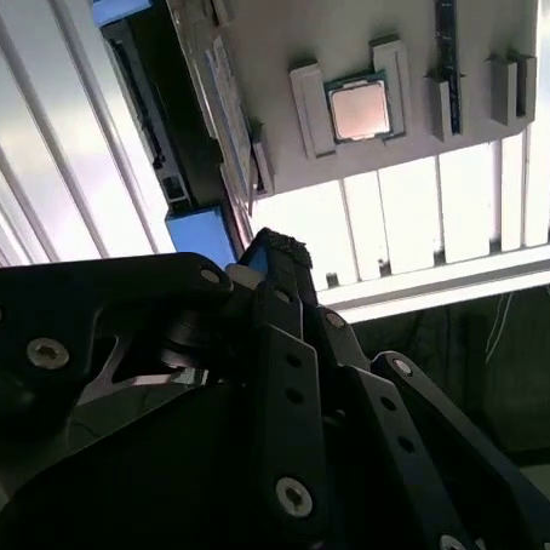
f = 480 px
Looking at the picture, what's the actual width of the processor chip? Measure in millimeters. A rough figure will do. Answer in JSON.
Answer: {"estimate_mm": 32}
